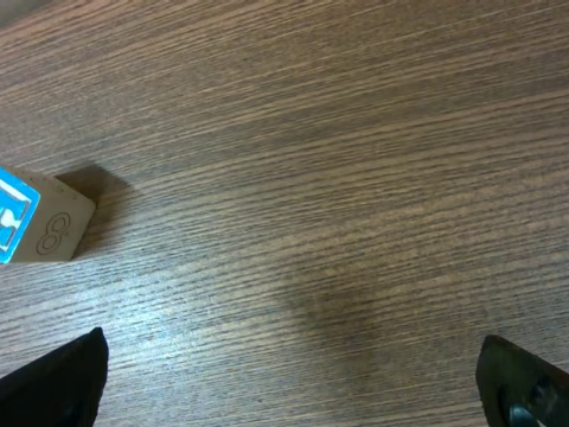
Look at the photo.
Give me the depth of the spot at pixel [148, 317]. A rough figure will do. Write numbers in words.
one hundred sixty-one millimetres
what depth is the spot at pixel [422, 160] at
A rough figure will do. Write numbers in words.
one hundred forty-four millimetres
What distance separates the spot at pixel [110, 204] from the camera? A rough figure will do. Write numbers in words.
one hundred seventy millimetres
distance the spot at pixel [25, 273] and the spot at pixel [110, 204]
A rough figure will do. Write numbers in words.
fifty-two millimetres
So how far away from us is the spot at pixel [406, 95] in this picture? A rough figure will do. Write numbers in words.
one hundred forty-seven millimetres
